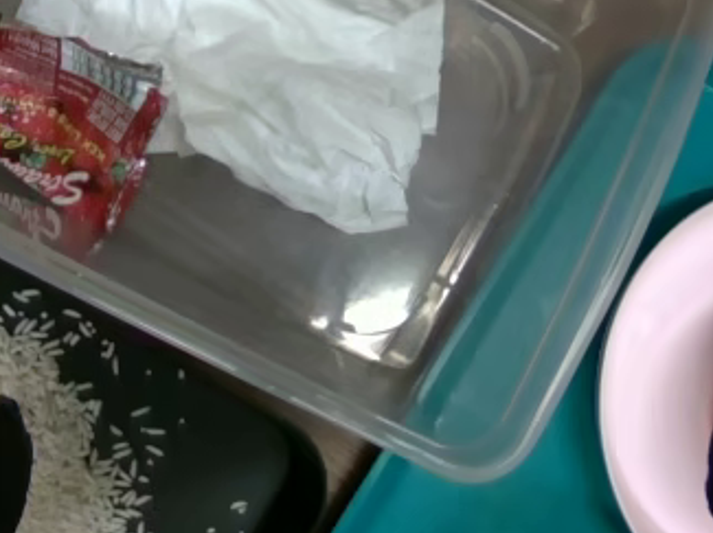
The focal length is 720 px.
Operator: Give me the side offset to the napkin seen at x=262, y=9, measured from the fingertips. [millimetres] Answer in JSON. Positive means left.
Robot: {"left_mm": 42}
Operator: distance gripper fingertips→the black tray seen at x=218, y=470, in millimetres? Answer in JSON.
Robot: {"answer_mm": 207}
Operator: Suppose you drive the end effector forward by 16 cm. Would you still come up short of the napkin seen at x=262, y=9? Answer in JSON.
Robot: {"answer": true}
